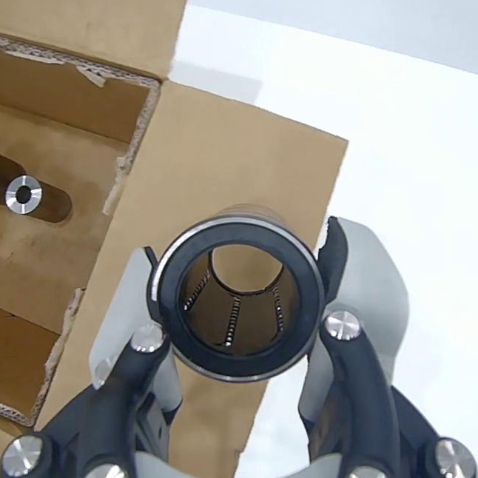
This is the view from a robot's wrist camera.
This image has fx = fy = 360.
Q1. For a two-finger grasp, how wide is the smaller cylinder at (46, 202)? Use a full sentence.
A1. Width-wise, the smaller cylinder at (46, 202) comes in at 0.035 metres.

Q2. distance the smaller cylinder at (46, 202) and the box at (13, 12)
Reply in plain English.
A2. Straight-line distance, the smaller cylinder at (46, 202) to the box at (13, 12): 0.166 metres.

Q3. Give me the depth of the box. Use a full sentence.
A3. The range from the camera to the box is 0.228 metres.

